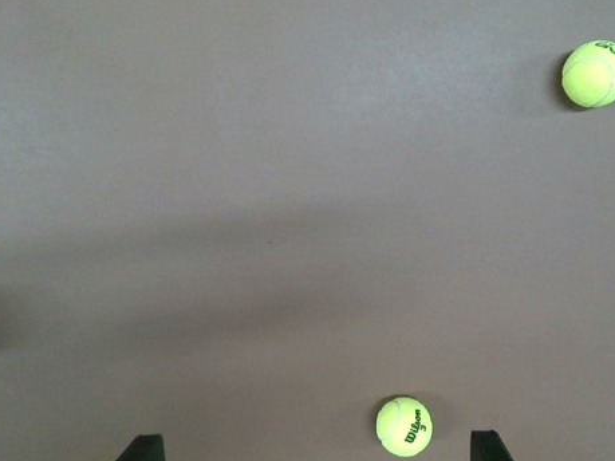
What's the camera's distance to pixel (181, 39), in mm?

About 582 millimeters.

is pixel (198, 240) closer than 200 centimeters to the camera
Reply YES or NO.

YES.

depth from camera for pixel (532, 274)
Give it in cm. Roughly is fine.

About 60 centimeters from the camera.

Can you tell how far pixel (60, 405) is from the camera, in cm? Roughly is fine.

It's about 68 centimeters away.

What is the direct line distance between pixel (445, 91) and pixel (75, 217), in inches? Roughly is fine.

I'd say 18 inches.

